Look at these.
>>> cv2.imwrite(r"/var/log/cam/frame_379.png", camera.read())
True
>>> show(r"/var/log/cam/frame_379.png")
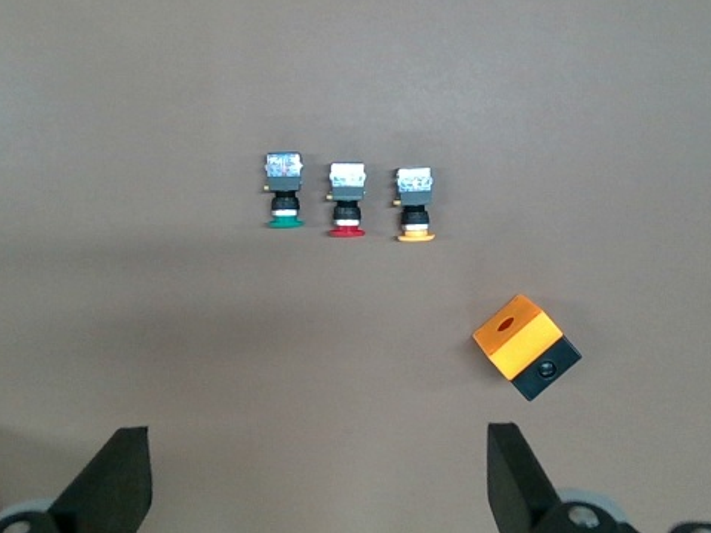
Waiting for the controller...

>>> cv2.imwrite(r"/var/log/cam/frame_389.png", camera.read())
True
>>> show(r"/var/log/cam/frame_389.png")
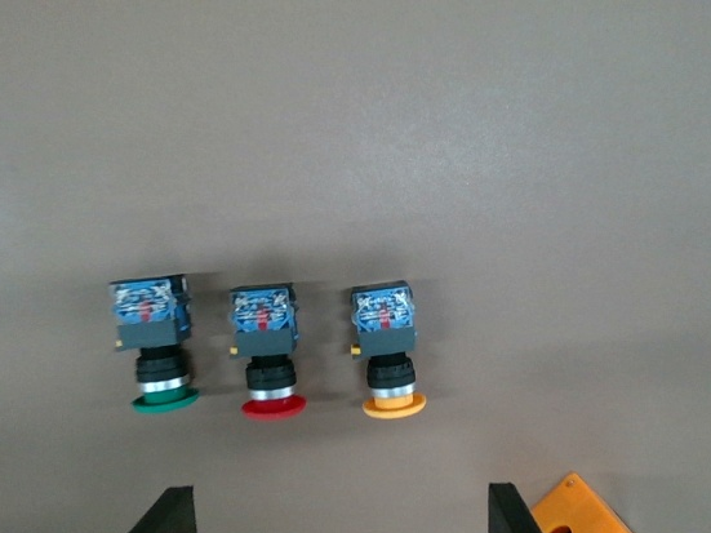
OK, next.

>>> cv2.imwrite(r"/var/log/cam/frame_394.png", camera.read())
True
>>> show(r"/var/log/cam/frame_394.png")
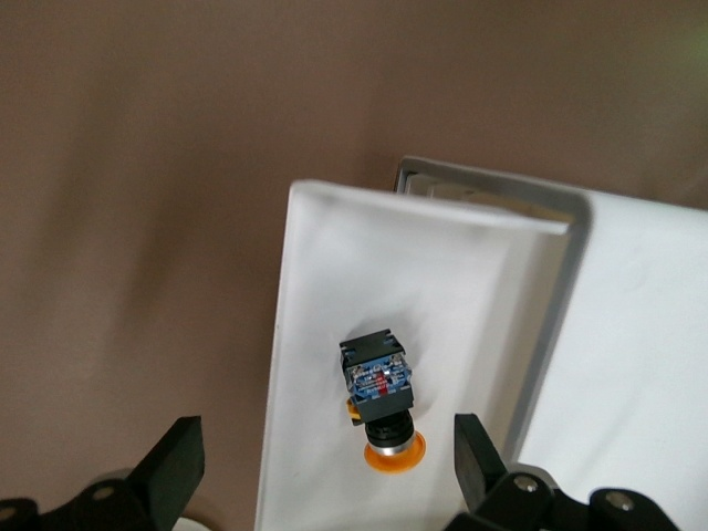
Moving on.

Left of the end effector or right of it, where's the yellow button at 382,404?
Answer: Right.
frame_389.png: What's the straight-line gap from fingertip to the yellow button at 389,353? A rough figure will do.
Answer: 14 centimeters.
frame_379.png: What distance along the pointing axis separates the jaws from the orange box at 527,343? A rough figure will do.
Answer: 40 centimeters.
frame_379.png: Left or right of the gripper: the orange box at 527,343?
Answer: Right.
